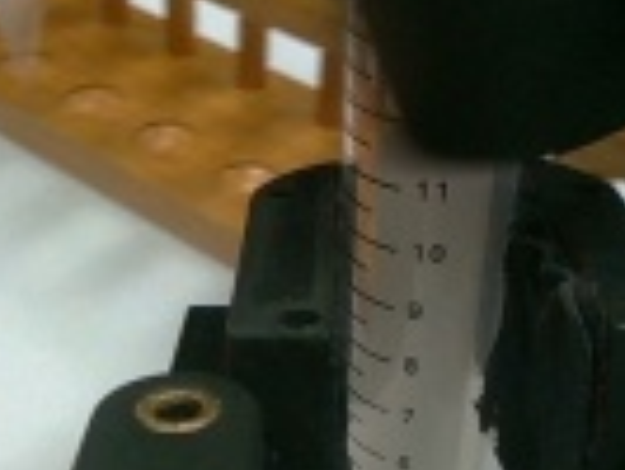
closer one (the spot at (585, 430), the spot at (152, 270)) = the spot at (585, 430)
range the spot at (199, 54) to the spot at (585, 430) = 11 inches
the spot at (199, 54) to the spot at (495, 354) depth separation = 9 inches
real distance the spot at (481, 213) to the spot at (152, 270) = 8 inches
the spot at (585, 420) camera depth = 3 inches
